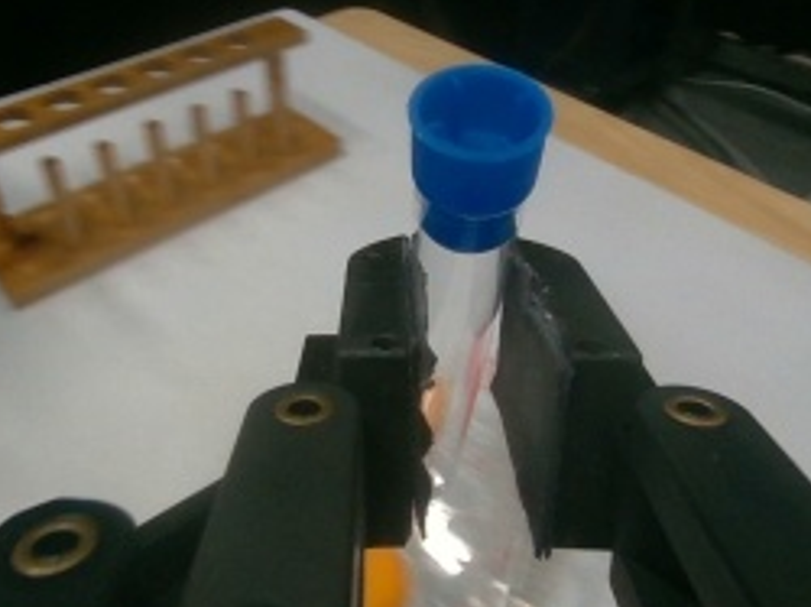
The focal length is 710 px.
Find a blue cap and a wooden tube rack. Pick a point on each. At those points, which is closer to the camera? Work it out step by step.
Blue cap: pixel (478, 105), depth ≈ 7.1 cm
Wooden tube rack: pixel (43, 245), depth ≈ 41.1 cm
Compare the depths: 7.1 < 41.1
Answer: blue cap
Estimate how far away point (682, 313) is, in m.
0.400
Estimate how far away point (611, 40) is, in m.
1.645
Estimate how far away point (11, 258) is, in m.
0.402
